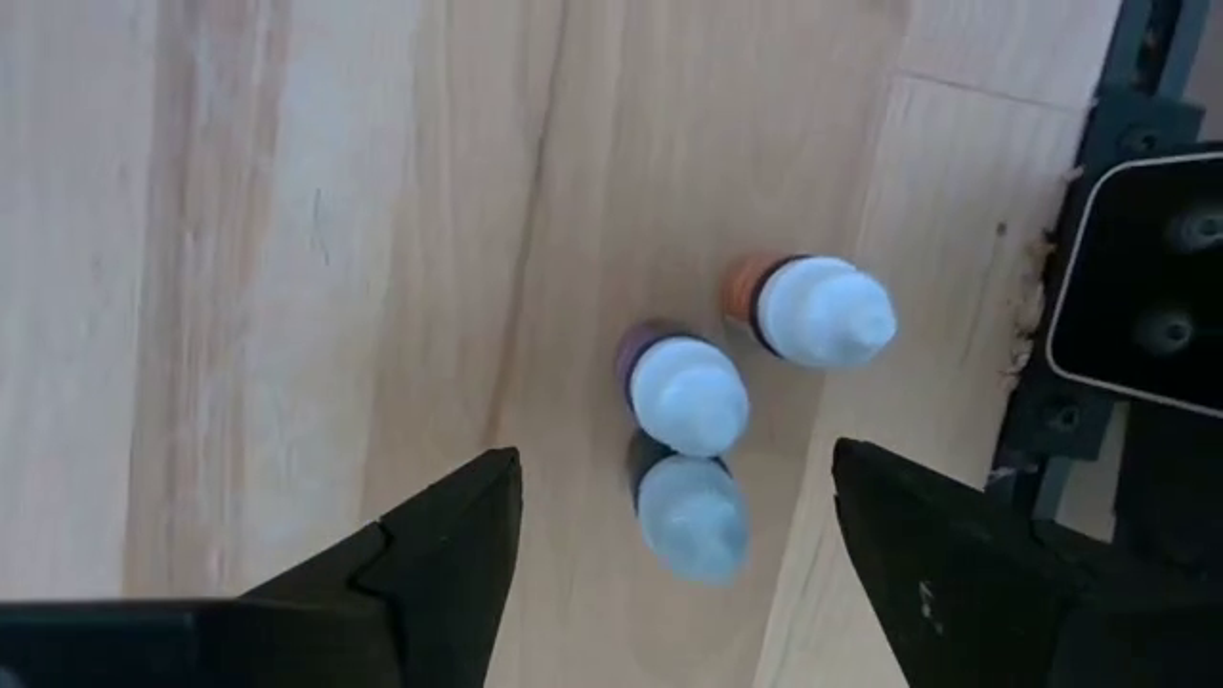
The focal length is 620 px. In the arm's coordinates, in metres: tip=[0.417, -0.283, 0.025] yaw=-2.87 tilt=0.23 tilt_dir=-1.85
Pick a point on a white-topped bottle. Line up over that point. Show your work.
White-topped bottle: at (813, 306)
Where the gripper would land: (673, 459)
Gap right in the image ≈ 0.017 m
Gap up in the image ≈ 0.027 m
Image right, in the arm's axes = (cos(yaw), sin(yaw)) = (cos(-2.87), sin(-2.87)) = (-0.963, -0.268)
Image up, in the arm's axes = (-sin(yaw), cos(yaw)) = (0.268, -0.963)
Move = gap right × image right + gap up × image up = 0.017 × (-0.963, -0.268) + 0.027 × (0.268, -0.963) = (-0.009, -0.031) m
Goal = tip + move = (0.417, -0.283) + (-0.009, -0.031) = (0.408, -0.314) m
Distance to move = √((-0.009)² + (-0.031)²) = 0.032 m
Lined up before moving (within 0.02 m)? 0.032 ≥ 0.02, so no
